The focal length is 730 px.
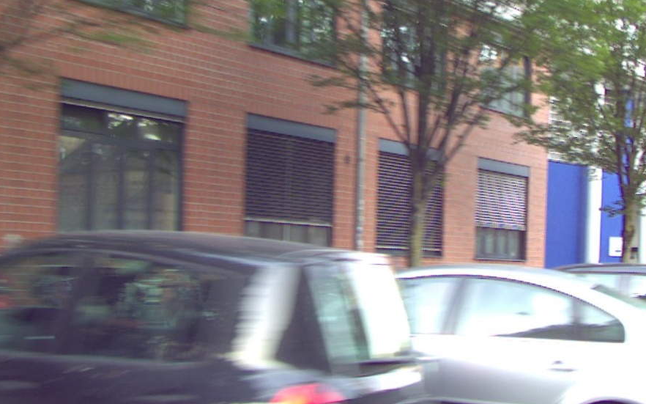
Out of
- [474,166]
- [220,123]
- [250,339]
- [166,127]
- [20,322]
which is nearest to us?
[250,339]

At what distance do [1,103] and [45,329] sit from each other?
28.4ft

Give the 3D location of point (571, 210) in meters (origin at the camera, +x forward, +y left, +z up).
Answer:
(23.36, -7.88, -0.28)

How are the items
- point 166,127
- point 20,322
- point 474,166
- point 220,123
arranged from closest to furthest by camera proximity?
point 20,322, point 220,123, point 166,127, point 474,166

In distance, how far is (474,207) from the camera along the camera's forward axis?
60.9ft

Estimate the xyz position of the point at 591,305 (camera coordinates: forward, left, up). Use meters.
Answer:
(4.80, -1.77, -0.66)

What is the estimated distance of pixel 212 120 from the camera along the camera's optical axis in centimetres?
1353

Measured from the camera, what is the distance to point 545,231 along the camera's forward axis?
20.7m

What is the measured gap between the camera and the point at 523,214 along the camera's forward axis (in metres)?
20.1

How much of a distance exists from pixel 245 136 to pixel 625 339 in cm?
1031

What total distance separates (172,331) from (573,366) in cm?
272

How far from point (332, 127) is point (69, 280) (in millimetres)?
12260

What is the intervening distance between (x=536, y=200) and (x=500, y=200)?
1568 millimetres

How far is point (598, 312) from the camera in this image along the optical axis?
4.87 metres

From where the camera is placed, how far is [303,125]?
590 inches

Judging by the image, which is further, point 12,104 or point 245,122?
point 245,122

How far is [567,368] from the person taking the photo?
4.63 m

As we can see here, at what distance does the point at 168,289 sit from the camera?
3236mm

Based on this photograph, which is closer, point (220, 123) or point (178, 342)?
point (178, 342)

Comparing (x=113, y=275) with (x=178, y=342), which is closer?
(x=178, y=342)

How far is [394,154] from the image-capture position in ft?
55.0

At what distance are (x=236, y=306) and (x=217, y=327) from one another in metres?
0.12

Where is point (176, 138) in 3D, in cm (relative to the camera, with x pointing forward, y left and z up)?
(1325, 264, 108)
